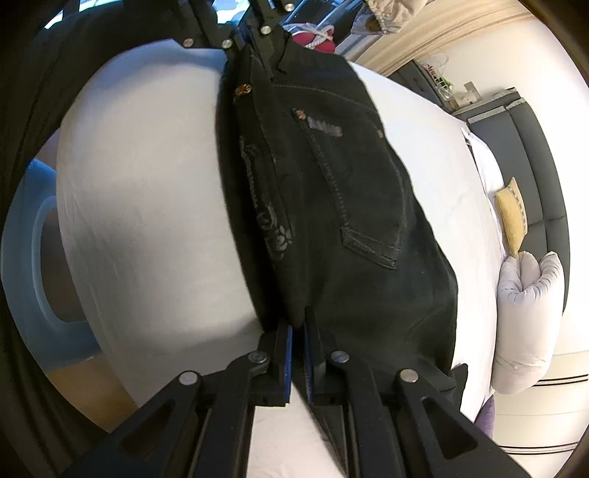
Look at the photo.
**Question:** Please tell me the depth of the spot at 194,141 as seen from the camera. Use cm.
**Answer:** 13.2

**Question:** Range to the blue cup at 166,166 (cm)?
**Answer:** no blue cup visible

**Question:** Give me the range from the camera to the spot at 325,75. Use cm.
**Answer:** 19.4

